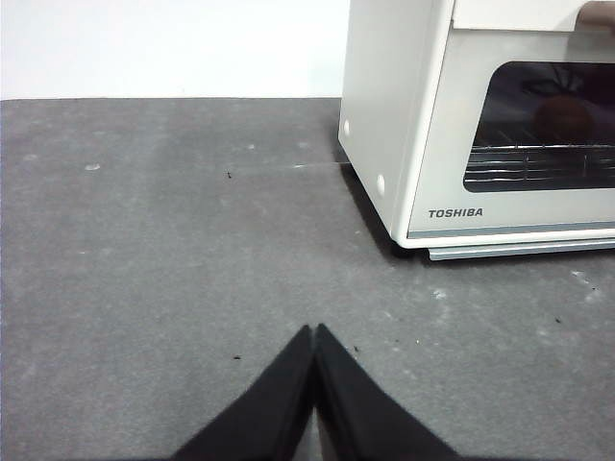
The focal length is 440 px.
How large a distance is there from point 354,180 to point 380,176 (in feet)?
0.428

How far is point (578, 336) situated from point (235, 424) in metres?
0.296

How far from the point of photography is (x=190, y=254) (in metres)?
0.353

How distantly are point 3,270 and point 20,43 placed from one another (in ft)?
1.493

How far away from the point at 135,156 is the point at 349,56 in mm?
268

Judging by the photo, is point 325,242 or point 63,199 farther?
point 63,199

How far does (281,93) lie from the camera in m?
0.722

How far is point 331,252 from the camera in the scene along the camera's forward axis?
365 mm

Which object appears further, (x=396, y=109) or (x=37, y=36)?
(x=37, y=36)

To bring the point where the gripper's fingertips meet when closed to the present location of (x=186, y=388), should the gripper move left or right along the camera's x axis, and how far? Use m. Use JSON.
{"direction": "left", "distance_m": 0.073}

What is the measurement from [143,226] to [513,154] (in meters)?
0.302

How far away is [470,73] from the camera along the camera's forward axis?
0.258 metres

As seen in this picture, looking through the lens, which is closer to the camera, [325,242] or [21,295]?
[21,295]

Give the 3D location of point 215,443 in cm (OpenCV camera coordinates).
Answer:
(-1.6, 3.4, 7.1)

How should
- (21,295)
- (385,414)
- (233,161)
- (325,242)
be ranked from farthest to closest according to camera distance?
(233,161) > (325,242) > (21,295) > (385,414)

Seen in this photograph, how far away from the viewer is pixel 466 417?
0.241m

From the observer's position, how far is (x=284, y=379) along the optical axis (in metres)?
0.090

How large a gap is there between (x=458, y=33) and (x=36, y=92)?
0.658 meters

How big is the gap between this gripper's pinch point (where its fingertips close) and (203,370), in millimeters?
160

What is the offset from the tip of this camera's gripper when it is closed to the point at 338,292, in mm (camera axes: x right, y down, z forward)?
(17, 16, 199)

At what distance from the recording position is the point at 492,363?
0.898 ft

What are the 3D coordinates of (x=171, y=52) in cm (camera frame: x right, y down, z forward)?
(-21.5, -26.9, 65.8)

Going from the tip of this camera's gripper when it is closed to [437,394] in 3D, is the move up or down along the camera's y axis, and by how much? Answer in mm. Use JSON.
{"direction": "down", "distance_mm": 64}

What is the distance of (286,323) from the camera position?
29.4cm

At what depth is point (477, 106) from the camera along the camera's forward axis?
0.890 ft

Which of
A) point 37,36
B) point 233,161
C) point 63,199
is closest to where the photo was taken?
point 63,199

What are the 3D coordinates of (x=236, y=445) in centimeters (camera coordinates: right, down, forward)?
(-1.2, 3.4, 7.0)
